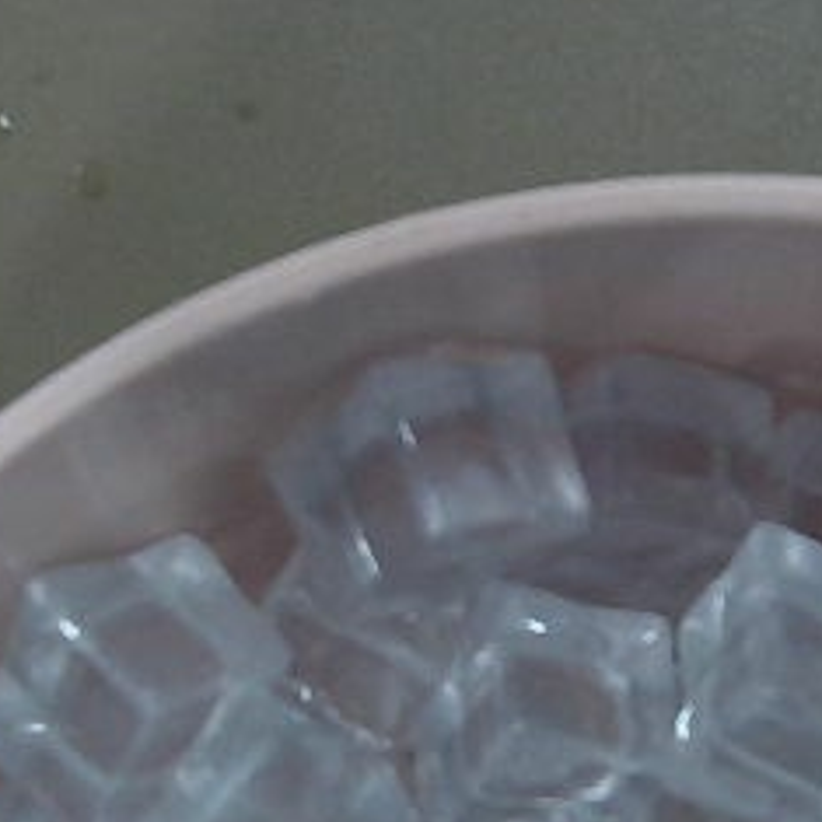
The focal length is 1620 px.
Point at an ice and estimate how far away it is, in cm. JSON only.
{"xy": [131, 641], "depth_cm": 16.5}
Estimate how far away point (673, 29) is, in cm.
22.5
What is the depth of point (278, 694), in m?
0.168
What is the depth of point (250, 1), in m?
0.228
